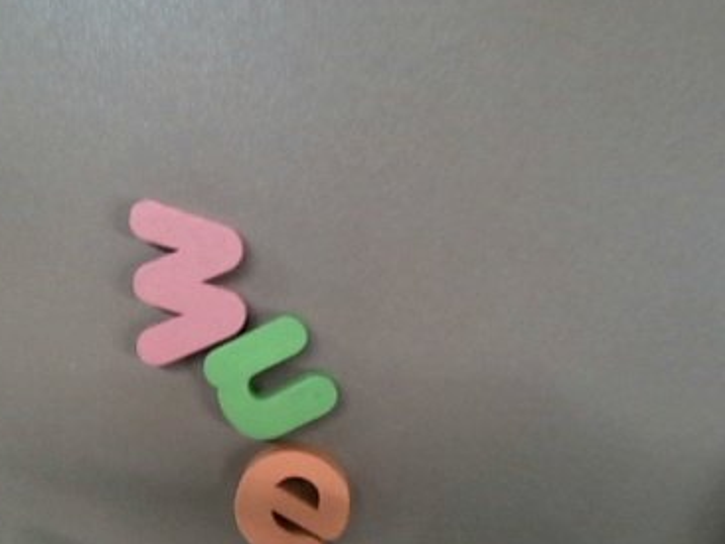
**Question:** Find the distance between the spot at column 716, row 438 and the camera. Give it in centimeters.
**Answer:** The spot at column 716, row 438 appears at a camera distance of 18.0 cm.

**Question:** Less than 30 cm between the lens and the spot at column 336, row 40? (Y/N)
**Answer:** Y.

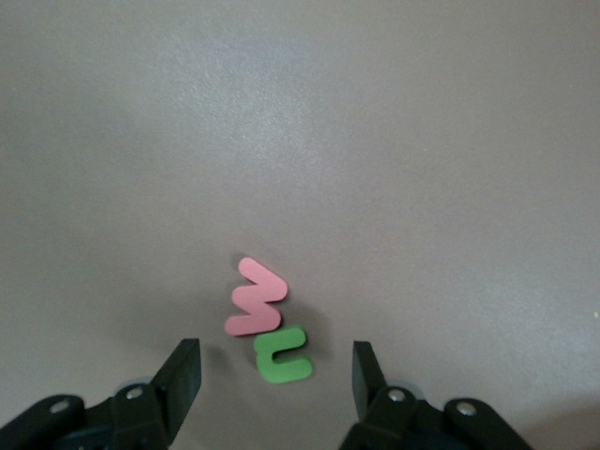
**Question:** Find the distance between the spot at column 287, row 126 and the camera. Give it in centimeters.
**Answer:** The spot at column 287, row 126 appears at a camera distance of 17.7 cm.

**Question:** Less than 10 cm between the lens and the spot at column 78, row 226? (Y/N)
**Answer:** N.

